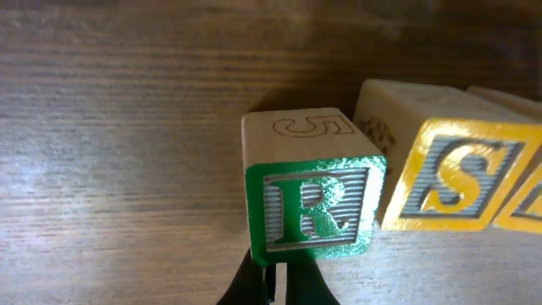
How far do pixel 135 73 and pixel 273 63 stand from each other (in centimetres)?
3.8

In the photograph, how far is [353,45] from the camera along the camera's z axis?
0.249ft

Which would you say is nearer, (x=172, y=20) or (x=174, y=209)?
(x=172, y=20)

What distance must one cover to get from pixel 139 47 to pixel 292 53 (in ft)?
0.132

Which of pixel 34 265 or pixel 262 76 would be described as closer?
pixel 262 76

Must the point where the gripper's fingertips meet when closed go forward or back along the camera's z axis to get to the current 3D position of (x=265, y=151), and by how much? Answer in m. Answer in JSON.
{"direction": "back", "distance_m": 0.034}

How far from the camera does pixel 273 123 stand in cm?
7.4

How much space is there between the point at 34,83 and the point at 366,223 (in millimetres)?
93

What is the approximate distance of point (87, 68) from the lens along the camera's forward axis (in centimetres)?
7.2

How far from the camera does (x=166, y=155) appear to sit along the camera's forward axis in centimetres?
8.6

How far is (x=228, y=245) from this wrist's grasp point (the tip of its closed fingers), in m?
0.020

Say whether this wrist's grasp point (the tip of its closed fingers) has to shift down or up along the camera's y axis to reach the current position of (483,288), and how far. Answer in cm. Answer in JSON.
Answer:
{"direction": "down", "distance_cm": 3.6}

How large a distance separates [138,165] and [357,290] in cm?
11.2

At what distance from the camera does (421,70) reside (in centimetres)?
8.1

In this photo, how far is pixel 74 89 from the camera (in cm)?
7.4

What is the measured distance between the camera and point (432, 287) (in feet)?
0.445

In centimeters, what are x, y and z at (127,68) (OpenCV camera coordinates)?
(-3.8, -2.3, 7.3)

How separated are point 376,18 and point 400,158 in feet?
0.129

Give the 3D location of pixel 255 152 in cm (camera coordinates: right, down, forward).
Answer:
(-0.4, 0.0, 6.1)

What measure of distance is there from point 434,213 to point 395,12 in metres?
0.053

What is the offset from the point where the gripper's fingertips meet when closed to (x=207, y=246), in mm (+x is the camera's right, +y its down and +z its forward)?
(-24, 3, 11)

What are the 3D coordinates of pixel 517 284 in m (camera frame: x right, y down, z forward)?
(0.127, 0.068, 0.141)

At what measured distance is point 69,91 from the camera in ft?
0.243

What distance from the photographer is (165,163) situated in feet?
0.286
